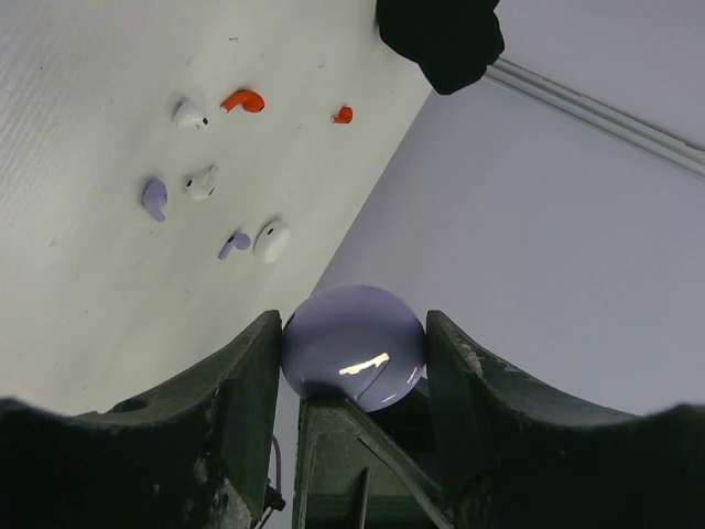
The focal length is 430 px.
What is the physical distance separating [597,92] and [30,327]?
33.57 inches

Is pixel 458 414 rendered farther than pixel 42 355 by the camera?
No

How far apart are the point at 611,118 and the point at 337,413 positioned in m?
0.84

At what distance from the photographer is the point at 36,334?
0.812 feet

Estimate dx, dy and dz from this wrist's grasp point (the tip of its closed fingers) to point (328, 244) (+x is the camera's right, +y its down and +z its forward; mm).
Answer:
(-47, -51, 548)

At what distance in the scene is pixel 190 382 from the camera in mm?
87

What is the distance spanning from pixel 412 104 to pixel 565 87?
305 millimetres

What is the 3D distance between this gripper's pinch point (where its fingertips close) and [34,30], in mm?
166

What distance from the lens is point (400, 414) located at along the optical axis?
0.686 feet

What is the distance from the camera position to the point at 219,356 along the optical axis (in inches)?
4.04

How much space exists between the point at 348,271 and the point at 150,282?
0.53 meters

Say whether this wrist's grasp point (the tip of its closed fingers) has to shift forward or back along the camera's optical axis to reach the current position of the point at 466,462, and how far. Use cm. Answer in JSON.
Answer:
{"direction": "back", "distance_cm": 6.6}

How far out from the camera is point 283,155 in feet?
1.31

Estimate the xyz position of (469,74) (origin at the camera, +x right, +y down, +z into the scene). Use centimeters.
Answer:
(11.7, -20.1, 45.4)

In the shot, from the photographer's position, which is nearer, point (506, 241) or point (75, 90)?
point (75, 90)

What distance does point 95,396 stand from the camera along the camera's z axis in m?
0.33

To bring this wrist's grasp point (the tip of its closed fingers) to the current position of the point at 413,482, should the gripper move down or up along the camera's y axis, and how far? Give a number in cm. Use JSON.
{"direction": "down", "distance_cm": 5.4}

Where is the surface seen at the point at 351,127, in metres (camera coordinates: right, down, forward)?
(-0.009, -0.164, 0.517)

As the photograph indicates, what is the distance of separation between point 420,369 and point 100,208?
0.671 ft

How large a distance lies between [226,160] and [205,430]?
0.29 meters

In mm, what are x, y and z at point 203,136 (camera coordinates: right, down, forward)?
(-104, -85, 286)

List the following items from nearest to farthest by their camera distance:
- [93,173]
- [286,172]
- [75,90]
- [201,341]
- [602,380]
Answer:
1. [75,90]
2. [93,173]
3. [286,172]
4. [201,341]
5. [602,380]

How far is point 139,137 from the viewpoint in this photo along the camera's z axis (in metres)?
0.24

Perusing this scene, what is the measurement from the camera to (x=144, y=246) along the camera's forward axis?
0.957 feet

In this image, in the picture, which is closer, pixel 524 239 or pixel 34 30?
pixel 34 30

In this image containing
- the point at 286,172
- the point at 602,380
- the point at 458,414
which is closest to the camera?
the point at 458,414

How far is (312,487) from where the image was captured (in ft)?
0.49
